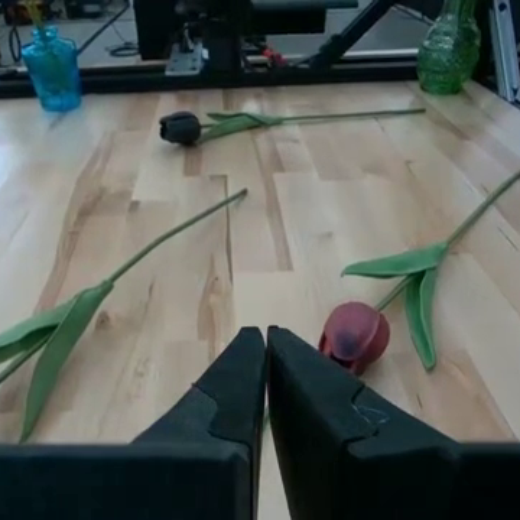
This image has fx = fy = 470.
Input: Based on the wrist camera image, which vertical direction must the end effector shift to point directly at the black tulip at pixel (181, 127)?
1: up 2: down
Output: 1
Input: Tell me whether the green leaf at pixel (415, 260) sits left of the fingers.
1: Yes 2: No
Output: 2
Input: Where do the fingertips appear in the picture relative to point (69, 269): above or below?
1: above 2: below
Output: 2
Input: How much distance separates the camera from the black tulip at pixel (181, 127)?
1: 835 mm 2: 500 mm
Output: 2
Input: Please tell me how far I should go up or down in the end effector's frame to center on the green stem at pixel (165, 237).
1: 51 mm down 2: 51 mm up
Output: 1
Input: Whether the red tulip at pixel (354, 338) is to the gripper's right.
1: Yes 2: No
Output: 1
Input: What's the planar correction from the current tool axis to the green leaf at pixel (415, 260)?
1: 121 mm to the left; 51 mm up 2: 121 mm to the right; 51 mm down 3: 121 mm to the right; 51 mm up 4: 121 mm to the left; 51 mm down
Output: 2
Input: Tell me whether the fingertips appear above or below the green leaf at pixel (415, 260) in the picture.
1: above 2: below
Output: 2
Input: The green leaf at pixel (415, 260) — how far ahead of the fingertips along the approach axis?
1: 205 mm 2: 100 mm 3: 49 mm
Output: 1
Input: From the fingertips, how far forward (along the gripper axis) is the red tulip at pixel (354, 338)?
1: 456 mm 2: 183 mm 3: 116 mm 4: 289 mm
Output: 3
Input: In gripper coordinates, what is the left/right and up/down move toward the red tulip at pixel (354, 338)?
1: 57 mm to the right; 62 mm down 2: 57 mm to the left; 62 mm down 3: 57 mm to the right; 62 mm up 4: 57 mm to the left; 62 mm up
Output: 1
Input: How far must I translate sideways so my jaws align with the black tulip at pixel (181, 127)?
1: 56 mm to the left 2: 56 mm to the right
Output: 1
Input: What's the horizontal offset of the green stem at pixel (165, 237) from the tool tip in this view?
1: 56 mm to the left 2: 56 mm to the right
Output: 1
